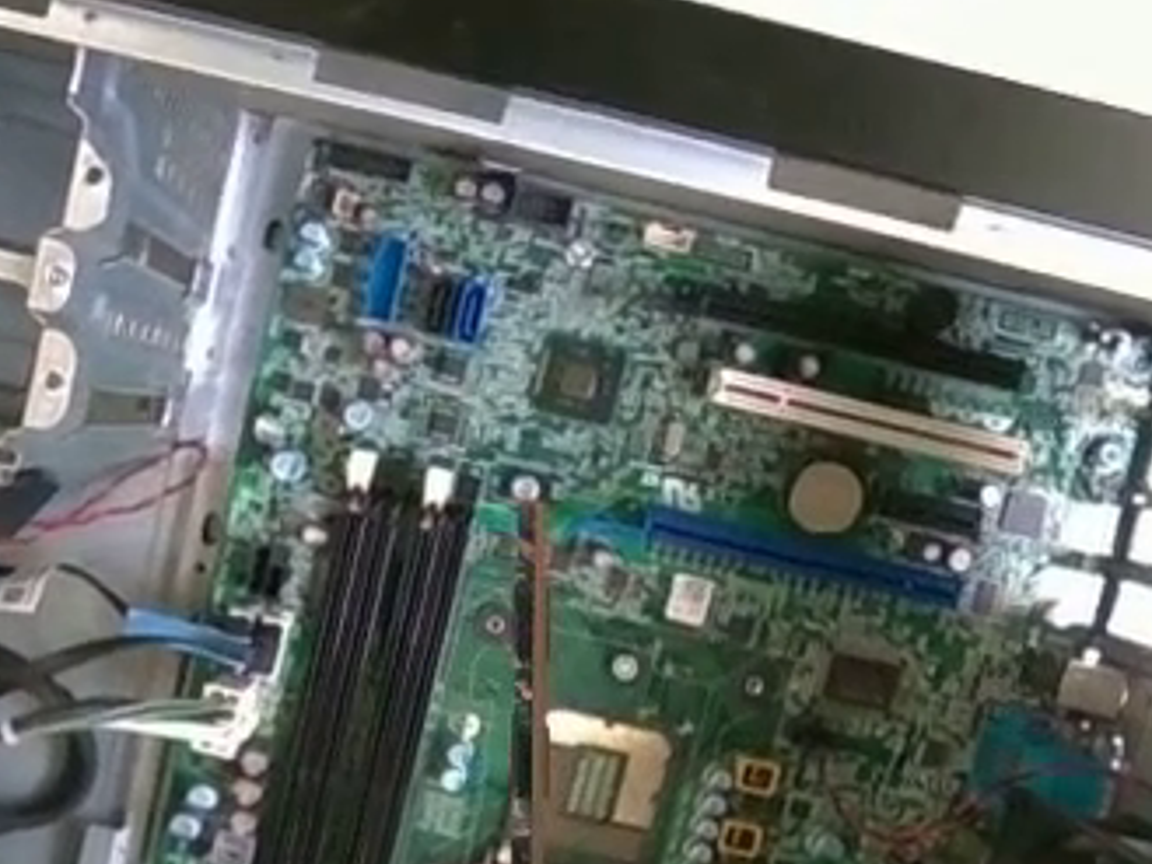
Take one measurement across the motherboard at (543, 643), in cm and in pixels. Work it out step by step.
Physical size ≈ 22.3 cm
Endpoints: (223, 565), (985, 751)
Size in pixels = √((985 - 223)² + (751 - 565)²) = 784 px
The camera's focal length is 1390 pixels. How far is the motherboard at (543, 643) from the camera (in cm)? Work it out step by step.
Distance from the camera = focal length · physical size / size in pixels = 1390 · 22.3 / 784 = 39.5 cm
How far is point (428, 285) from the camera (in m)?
0.376
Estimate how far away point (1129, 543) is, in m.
0.384
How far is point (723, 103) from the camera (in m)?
0.221
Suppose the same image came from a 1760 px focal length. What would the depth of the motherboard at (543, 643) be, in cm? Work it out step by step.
Distance from the camera = focal length · physical size / size in pixels = 1760 · 22.3 / 784 = 50.1 cm
